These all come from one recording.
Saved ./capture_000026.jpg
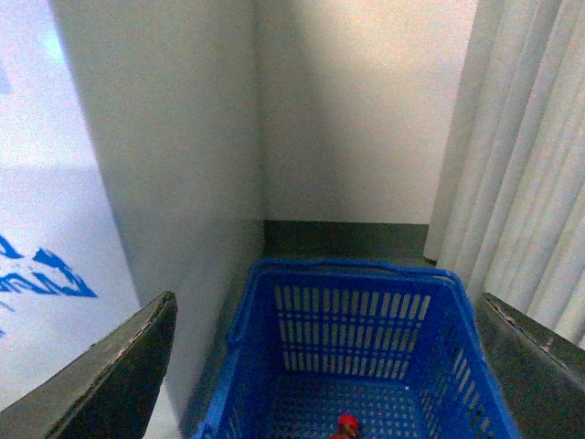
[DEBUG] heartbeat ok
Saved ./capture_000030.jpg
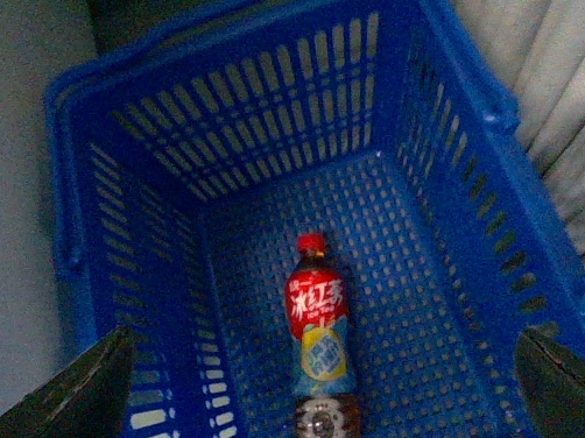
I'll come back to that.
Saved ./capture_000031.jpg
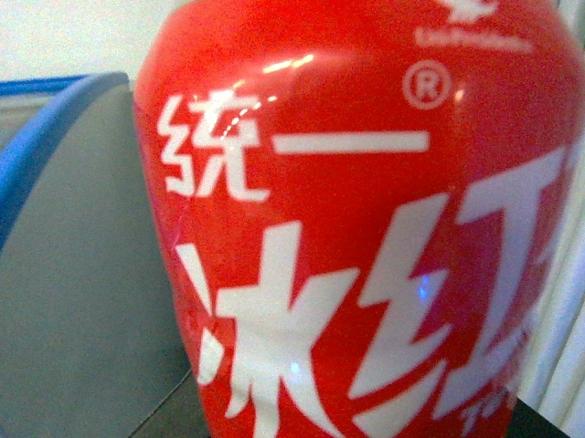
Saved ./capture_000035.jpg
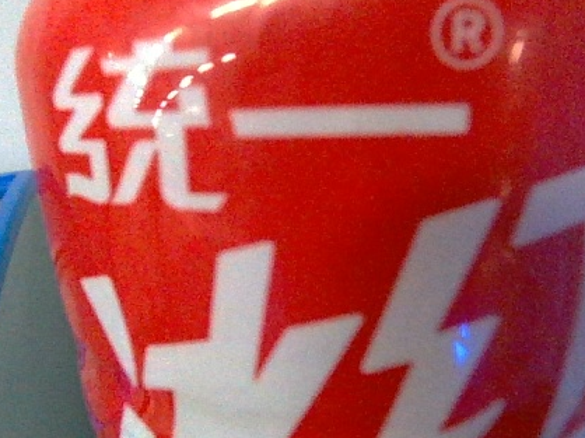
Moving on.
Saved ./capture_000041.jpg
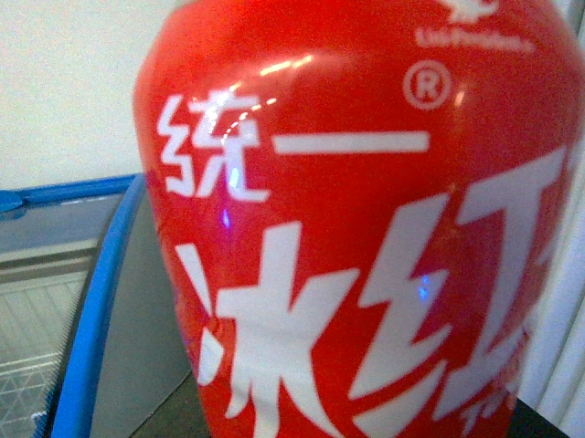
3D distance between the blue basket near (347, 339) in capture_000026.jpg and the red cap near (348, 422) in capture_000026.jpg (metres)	0.134
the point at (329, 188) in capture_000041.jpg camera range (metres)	0.082
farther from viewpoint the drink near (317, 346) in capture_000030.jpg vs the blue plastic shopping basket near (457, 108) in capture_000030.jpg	drink
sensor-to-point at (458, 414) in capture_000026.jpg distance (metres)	0.508
